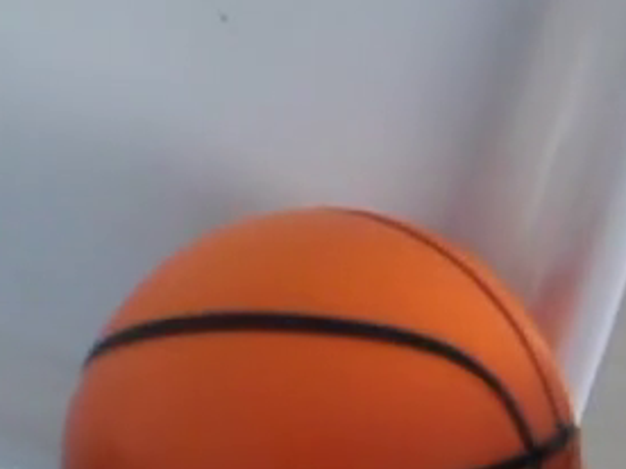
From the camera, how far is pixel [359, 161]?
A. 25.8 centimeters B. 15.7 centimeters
B
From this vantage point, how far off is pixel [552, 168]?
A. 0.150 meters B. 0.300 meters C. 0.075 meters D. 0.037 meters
A
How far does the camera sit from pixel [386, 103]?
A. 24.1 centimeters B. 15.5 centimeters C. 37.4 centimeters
B
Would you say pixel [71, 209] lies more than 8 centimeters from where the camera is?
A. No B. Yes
B
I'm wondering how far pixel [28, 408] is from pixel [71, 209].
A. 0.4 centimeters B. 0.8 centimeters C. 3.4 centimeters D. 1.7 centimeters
C
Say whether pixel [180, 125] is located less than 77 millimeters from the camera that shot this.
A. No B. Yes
A
